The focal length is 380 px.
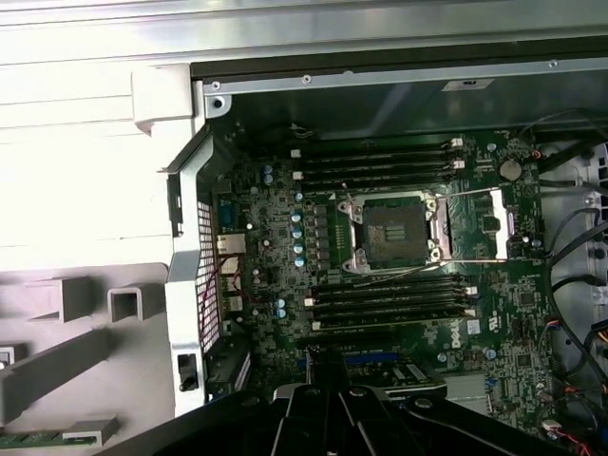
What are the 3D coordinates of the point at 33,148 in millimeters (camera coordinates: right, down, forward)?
(-269, -87, 373)

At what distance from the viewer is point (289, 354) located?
0.35 meters

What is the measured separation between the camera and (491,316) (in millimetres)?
353

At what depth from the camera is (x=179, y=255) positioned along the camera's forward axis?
0.707 feet

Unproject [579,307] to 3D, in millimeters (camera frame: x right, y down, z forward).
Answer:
(270, 70, 363)

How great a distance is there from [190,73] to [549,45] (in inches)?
7.84

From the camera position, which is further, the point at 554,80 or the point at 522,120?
the point at 522,120

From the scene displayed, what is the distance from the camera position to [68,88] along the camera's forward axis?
373mm

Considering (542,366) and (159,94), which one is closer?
(159,94)

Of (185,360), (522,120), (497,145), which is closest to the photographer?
(185,360)

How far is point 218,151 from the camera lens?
0.24 meters

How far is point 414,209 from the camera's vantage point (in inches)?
13.86

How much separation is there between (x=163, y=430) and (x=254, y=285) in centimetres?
25.9

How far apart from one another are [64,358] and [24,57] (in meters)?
0.30

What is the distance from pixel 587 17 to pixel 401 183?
0.833 ft

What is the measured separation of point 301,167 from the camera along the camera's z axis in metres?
0.34

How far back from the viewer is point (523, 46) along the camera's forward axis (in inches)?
8.14

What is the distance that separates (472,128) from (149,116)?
287mm

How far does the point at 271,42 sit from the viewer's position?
14.62 inches

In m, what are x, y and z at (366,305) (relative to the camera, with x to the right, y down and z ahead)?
(0.059, 0.065, 0.350)

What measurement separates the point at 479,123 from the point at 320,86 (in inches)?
7.73

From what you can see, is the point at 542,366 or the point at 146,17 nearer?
the point at 542,366

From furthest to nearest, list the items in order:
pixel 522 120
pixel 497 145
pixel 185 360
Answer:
pixel 497 145 → pixel 522 120 → pixel 185 360
